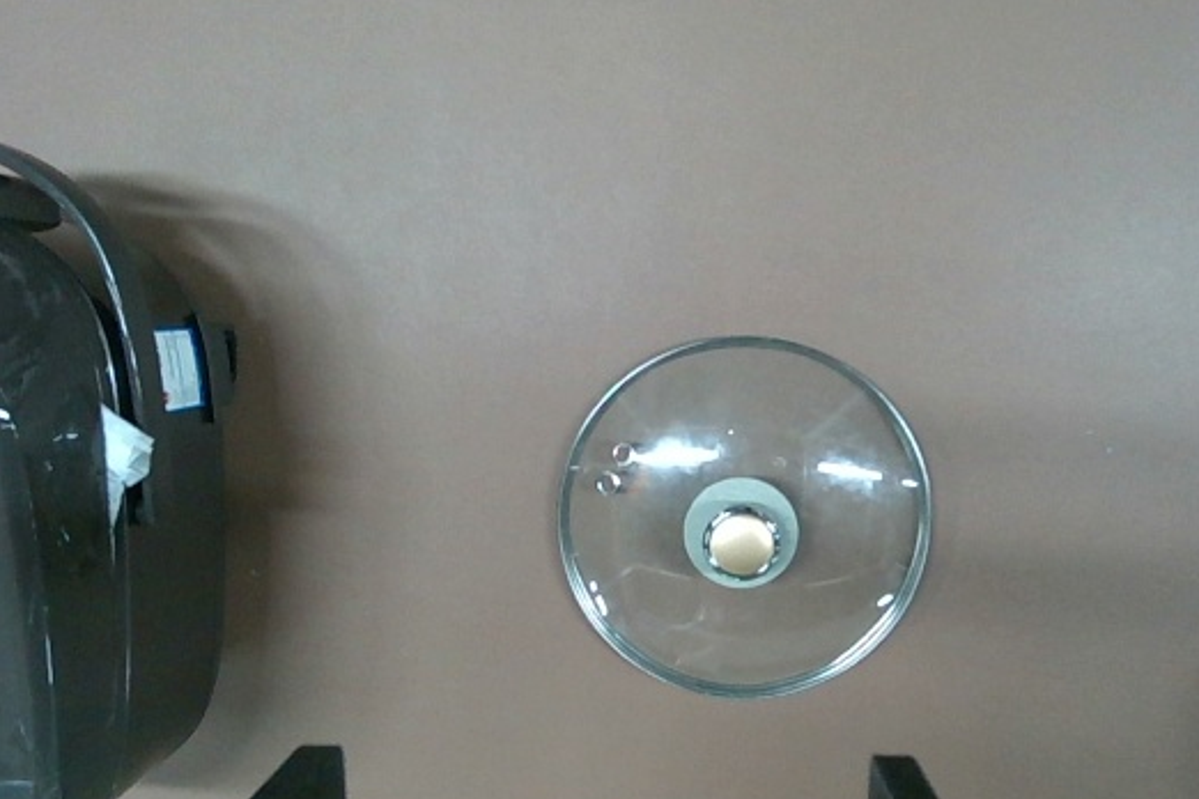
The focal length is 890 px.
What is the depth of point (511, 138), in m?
0.555
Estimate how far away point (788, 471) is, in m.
0.580
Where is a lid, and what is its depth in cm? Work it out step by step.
Position in the image: (745, 497)
Endpoints: (559, 516), (929, 516)
Span in pixels = 929 - 559 = 370 px
Physical span ≈ 24.3 cm
Distance from the camera = focal length * physical span / span in pixels = 890 * 24.3 / 370 = 58.5 cm
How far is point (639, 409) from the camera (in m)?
0.579
